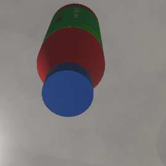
What is the Euclidean distance between the bottle at <71, 60> and pixel <90, 107> (centimeters)? Reply in plain English. -> A string stretched from the bottle at <71, 60> to pixel <90, 107> would measure 16.8 cm.
What is the Euclidean distance between pixel <149, 116> and pixel <34, 76> (centimeters)? Reply in plain English. -> A string stretched from pixel <149, 116> to pixel <34, 76> would measure 13.3 cm.
What is the Euclidean distance between pixel <144, 107> and pixel <3, 130> (centimeters)? Reply in plain English. -> A string stretched from pixel <144, 107> to pixel <3, 130> would measure 16.2 cm.
What is the Euclidean distance between pixel <115, 43> and pixel <158, 109> (centimeters)? Reply in plain English. -> A string stretched from pixel <115, 43> to pixel <158, 109> would measure 9.1 cm.
At what distance from the camera does pixel <34, 76> appear (centimeters)? Reply in plain English. -> The camera is separated from pixel <34, 76> by 34.5 cm.
